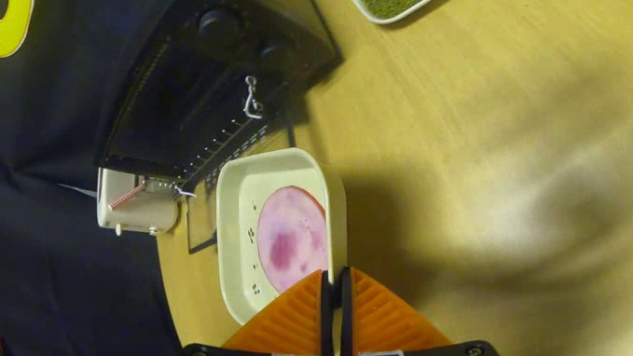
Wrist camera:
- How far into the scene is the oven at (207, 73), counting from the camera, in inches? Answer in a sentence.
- The estimated depth of the oven at (207, 73) from the camera is 10.8 inches.
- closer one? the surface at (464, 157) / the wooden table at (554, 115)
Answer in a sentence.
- The nearer to the camera, of the surface at (464, 157) and the wooden table at (554, 115), is the wooden table at (554, 115).
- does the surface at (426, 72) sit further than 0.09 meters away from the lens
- Yes.
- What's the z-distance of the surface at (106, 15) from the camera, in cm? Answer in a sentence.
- The distance between the lens and the surface at (106, 15) is 38.5 centimeters.
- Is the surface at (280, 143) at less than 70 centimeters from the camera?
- Yes.
